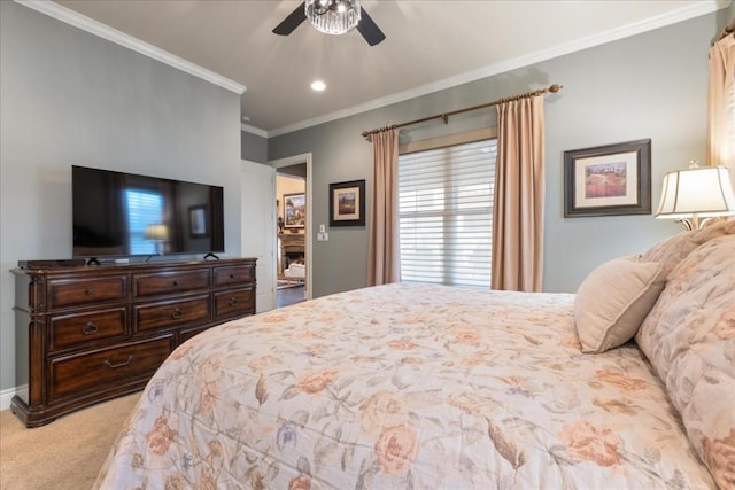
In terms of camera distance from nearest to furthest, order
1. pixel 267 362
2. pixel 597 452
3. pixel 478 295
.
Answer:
pixel 597 452, pixel 267 362, pixel 478 295

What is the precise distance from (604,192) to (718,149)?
2.18ft

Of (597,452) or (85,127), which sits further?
(85,127)

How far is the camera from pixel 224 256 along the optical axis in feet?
11.5

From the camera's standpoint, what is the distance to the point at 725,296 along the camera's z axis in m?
0.64

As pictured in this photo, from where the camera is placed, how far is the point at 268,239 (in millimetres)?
4758

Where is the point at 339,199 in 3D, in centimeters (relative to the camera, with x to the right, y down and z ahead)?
(-36, -58, 423)

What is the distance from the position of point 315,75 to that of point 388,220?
1.63 m

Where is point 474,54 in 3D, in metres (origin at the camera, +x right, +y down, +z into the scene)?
(0.94, -1.67, 2.92)

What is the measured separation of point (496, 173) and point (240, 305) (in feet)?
8.68

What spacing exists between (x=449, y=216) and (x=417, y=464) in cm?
308

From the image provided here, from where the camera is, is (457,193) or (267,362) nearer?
(267,362)

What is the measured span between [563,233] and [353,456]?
280cm

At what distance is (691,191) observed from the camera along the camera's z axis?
1.79 meters

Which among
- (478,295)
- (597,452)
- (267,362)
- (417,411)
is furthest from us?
(478,295)

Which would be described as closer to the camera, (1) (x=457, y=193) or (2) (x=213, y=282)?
(2) (x=213, y=282)

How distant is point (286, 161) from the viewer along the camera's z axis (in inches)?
187

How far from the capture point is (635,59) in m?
2.54

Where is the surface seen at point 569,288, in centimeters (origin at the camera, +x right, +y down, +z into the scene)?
(170, 37, 281)

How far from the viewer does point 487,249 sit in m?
3.26

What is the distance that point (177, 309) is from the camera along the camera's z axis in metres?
2.62

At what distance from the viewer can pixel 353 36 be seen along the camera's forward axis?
2670mm

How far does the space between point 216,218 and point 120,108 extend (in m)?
1.13
